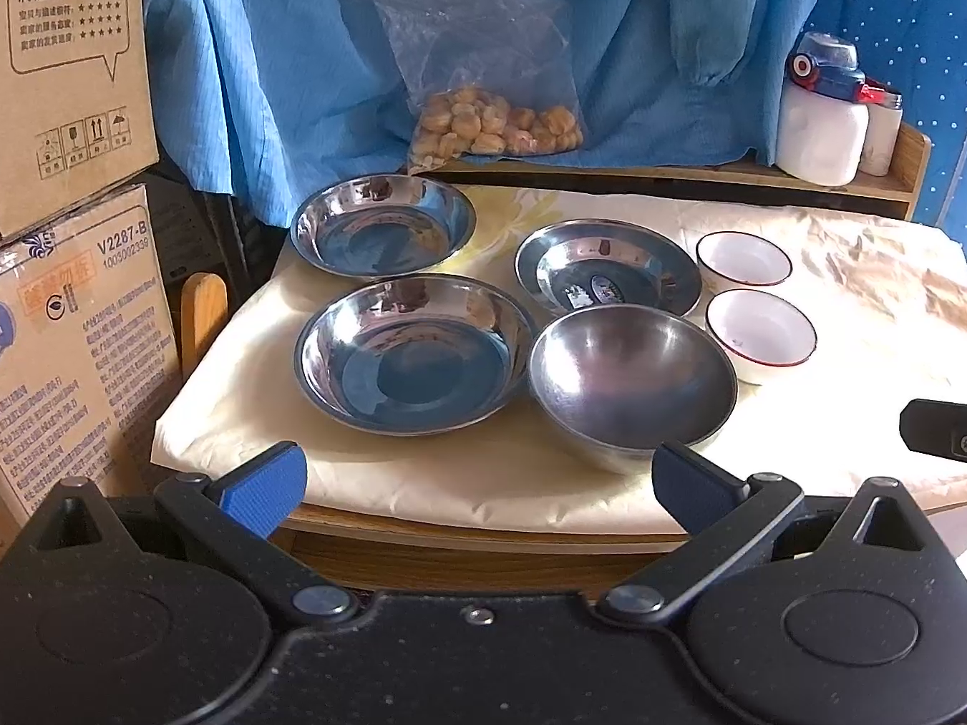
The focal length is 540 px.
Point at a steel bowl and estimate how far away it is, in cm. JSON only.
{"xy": [367, 225], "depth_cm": 49.8}
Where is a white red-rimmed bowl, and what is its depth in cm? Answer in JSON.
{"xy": [765, 336], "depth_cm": 37.9}
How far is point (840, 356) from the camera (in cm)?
39.0
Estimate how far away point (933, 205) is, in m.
0.524
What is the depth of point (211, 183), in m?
0.400
